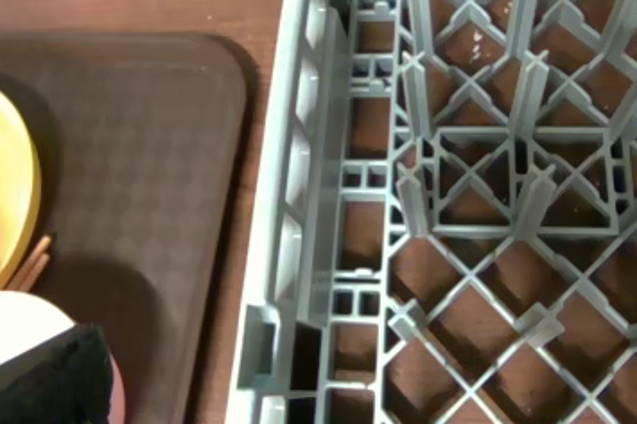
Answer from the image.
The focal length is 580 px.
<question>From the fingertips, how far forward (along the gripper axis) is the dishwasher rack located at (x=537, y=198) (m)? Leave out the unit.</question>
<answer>0.144</answer>
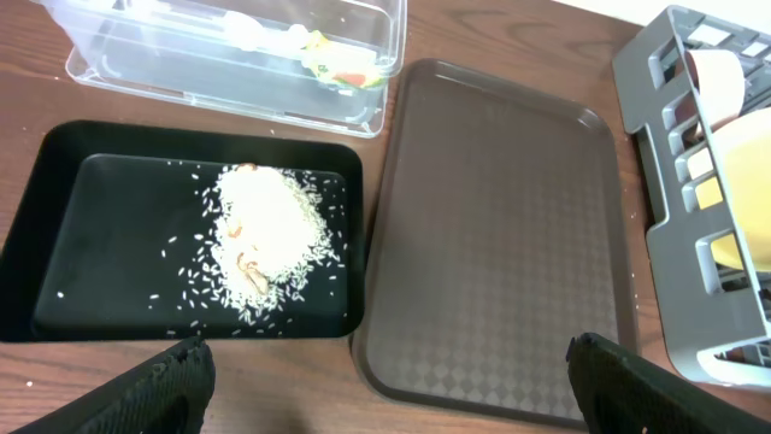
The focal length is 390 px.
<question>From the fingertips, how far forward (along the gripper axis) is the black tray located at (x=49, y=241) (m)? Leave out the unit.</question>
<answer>0.209</answer>
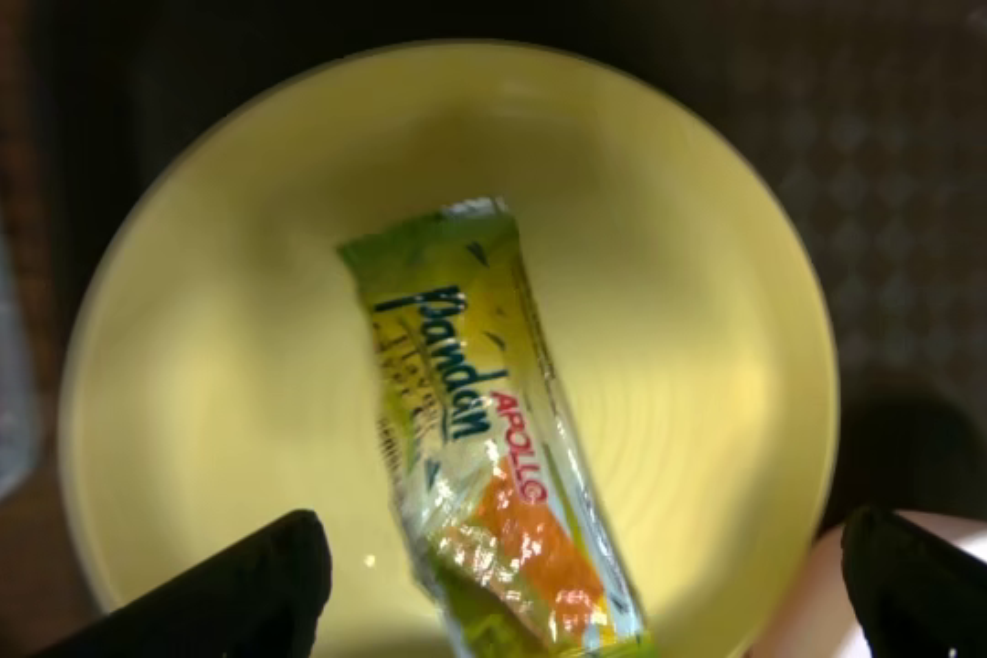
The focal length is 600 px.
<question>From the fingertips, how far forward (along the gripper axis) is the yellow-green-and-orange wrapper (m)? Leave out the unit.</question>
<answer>0.055</answer>
